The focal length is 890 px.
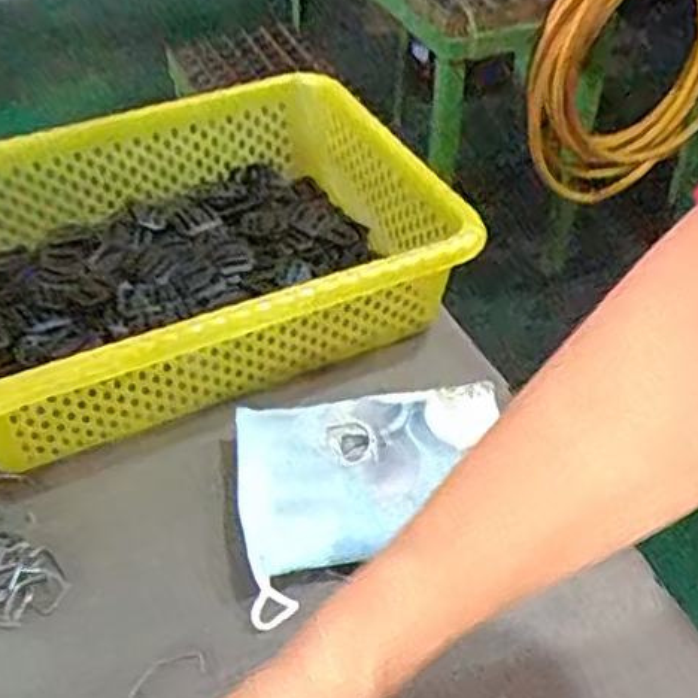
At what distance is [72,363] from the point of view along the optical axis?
474mm

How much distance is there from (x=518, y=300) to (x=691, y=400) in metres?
1.36

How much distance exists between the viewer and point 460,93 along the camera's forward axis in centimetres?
130.1

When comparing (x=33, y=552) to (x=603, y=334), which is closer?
(x=603, y=334)

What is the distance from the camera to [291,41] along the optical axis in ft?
6.65

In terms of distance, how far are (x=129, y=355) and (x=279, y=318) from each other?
9.1 cm

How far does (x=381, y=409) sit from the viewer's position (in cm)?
53.2

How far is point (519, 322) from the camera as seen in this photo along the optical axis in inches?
65.53

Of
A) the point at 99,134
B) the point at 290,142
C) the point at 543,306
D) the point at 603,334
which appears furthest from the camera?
the point at 543,306

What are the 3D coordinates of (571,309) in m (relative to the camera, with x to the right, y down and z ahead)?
(0.424, -0.073, 1.692)

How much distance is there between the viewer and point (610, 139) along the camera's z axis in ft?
4.83

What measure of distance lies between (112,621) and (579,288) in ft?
4.47

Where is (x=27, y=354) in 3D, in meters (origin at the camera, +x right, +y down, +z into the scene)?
(-0.212, 0.004, 0.590)

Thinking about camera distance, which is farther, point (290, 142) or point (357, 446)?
point (290, 142)

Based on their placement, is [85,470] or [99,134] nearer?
[85,470]

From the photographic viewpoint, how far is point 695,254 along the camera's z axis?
1.001ft

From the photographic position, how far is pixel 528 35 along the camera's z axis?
1.33 meters

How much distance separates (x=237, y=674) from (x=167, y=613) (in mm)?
56

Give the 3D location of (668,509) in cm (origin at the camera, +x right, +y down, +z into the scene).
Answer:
(11.3, 5.7, 30.9)

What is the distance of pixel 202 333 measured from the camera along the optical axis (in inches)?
19.78

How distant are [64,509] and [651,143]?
1.24 metres

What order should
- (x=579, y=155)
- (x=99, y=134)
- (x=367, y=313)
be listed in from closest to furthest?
(x=367, y=313) < (x=99, y=134) < (x=579, y=155)

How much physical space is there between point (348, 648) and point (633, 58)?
4.367 ft
